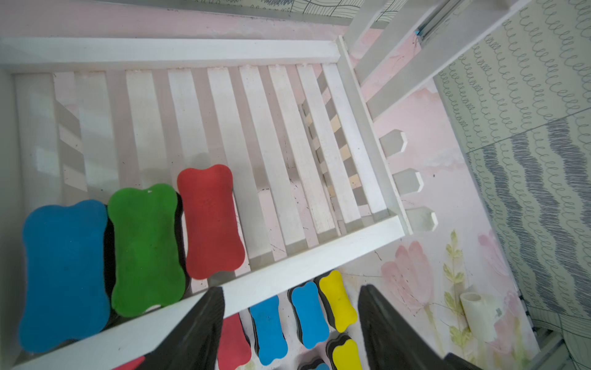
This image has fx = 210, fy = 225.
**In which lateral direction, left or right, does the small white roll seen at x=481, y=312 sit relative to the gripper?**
right

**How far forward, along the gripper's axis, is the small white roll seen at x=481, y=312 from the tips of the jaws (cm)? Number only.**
15

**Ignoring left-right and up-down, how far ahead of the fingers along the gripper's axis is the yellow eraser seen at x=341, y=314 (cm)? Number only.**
12

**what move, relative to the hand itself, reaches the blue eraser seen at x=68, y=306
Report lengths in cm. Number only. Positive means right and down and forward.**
(-12, +2, +1)

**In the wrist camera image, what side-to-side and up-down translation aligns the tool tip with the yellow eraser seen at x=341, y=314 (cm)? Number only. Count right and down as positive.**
(+7, +20)

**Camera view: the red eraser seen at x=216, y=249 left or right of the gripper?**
left

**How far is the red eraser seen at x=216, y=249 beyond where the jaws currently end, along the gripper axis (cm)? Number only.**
4

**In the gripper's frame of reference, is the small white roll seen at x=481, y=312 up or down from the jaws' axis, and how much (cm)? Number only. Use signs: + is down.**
+25

